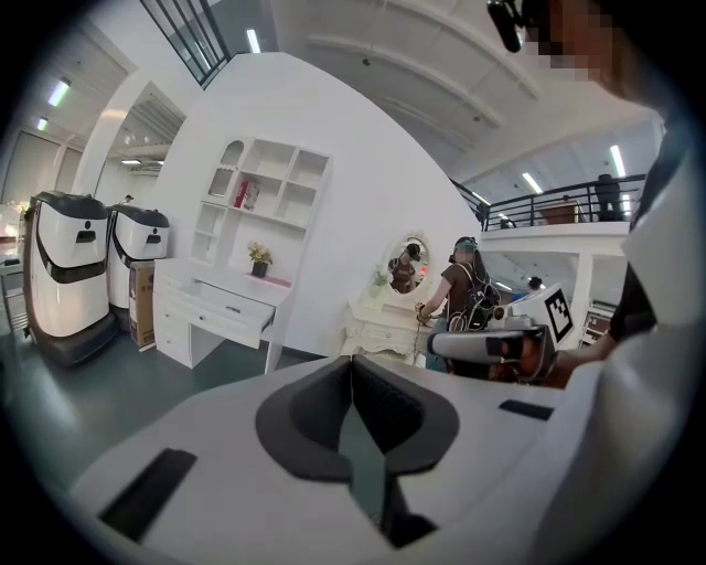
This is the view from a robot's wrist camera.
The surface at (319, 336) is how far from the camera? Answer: 159 cm
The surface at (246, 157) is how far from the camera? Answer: 105 cm
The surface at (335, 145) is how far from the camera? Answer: 137 cm
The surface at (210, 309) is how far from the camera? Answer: 64 cm
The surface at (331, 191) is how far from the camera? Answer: 143 cm
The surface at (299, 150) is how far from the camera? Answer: 112 cm
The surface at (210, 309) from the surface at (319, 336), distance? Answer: 110 cm
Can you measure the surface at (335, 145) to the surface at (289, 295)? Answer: 148 cm
